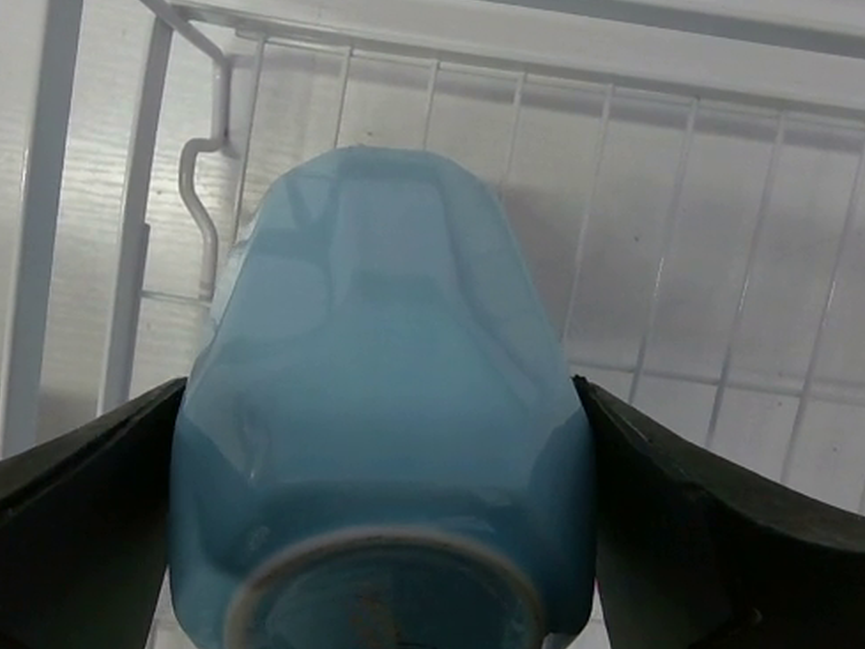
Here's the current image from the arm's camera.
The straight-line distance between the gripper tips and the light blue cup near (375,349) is 4.4 cm.
